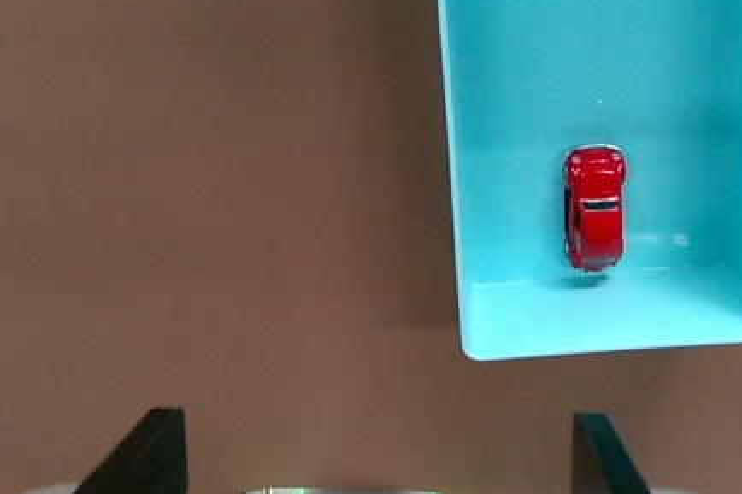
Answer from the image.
[request] For alignment with the box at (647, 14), how should the TCP move sideways and vertically in the tool frame? (in mm) Just the number. Positive means right and up.
[reply] (178, 150)
[request] Left/right offset of the toy with respect to the end effector? (in mm) Just the number. Positive means right.
[reply] 141
[request] How far forward of the tool tip is the box, along the tool axis? (in mm) Just the number.
[reply] 348
